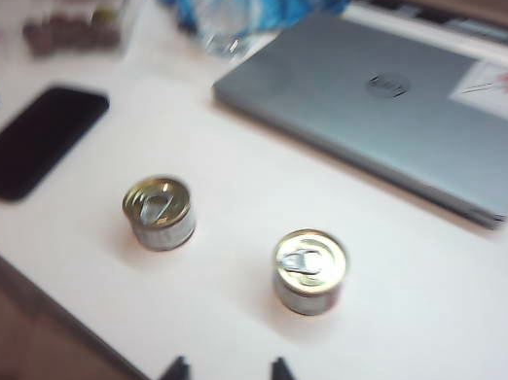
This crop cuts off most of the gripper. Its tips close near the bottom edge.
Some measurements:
Q: Is the black phone less than 40 inches from the gripper's fingertips?
A. Yes B. No
A: A
Q: Is the round Dell logo less than 40 inches from the gripper's fingertips?
A. Yes B. No
A: A
